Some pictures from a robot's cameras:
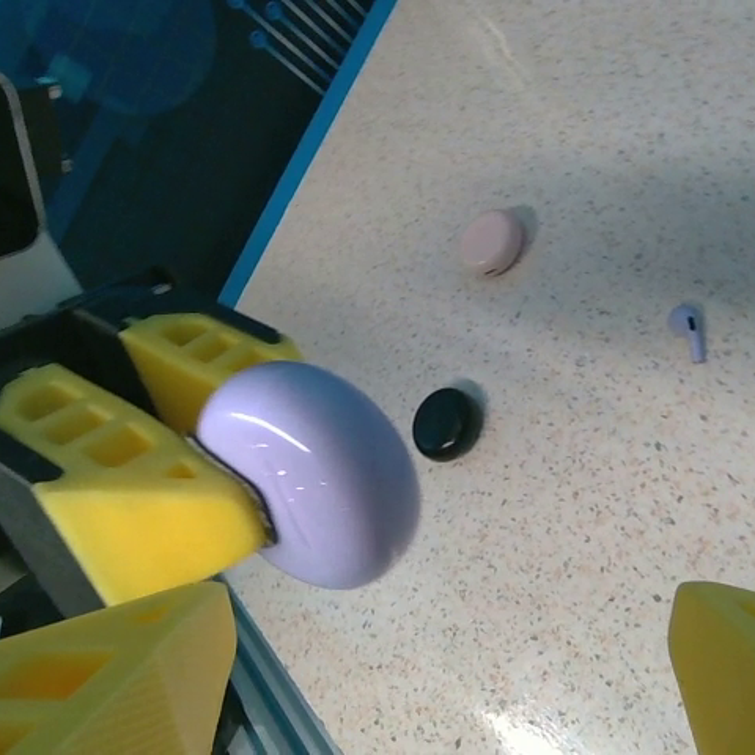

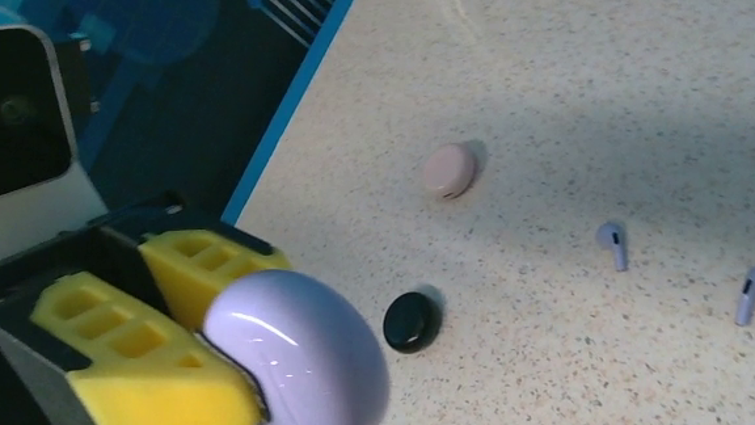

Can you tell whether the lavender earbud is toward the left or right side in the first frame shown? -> right
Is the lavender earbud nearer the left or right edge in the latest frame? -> right
